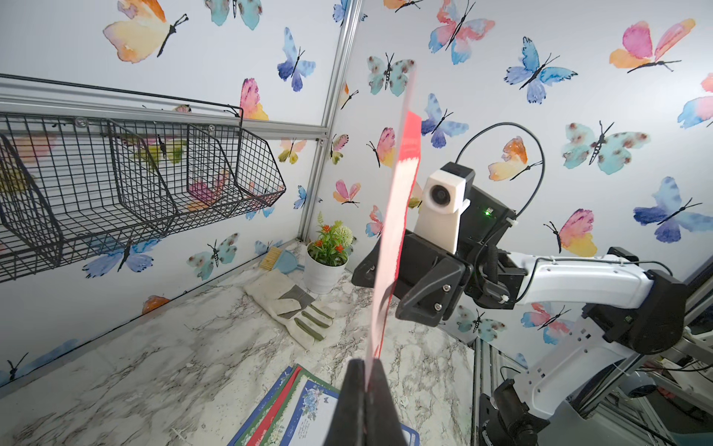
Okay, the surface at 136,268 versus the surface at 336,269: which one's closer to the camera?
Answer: the surface at 136,268
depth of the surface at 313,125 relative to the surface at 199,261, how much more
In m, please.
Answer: 0.156 meters
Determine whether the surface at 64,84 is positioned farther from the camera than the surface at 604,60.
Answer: no
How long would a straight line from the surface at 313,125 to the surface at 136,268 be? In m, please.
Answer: 0.566 meters
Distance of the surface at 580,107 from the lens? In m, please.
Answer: 0.575 meters
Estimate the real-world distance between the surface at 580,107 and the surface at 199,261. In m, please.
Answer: 0.981 meters
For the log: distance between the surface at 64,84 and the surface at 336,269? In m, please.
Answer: 0.578 meters
